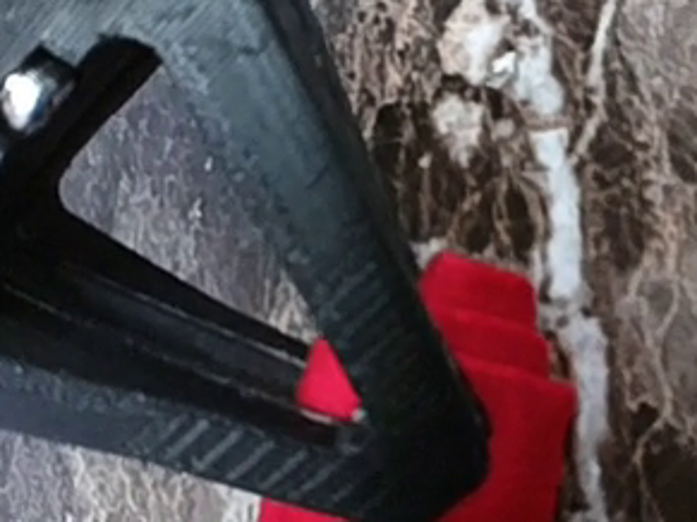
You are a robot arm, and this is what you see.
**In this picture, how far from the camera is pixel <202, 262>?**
Roughly 15.1 cm

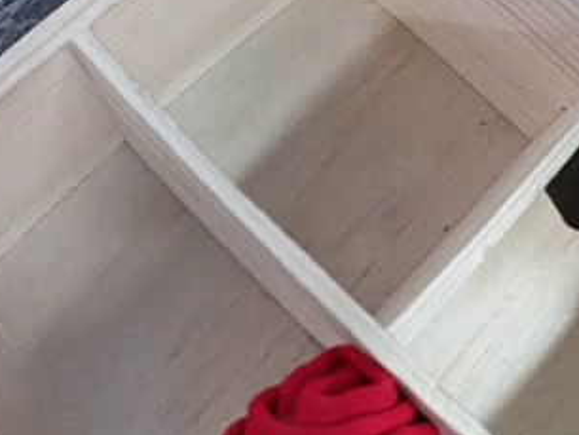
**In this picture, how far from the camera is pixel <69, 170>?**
Roughly 14.2 cm

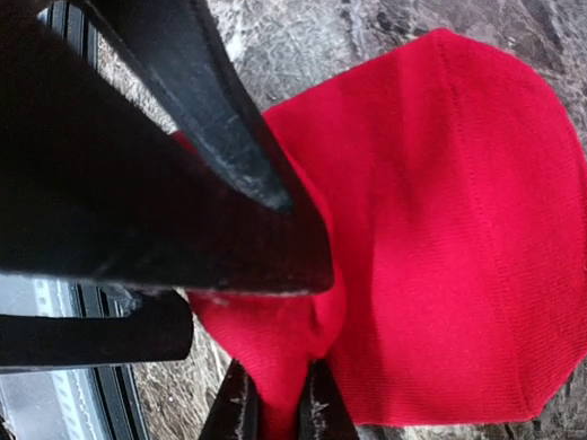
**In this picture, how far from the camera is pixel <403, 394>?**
Roughly 7.5 cm

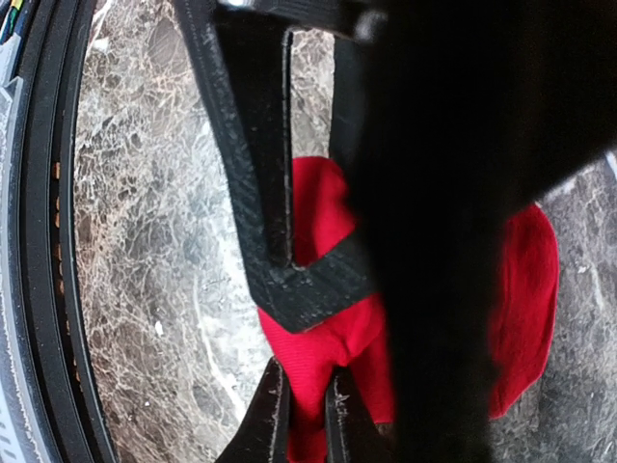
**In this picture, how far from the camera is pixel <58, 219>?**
Roughly 11.5 cm

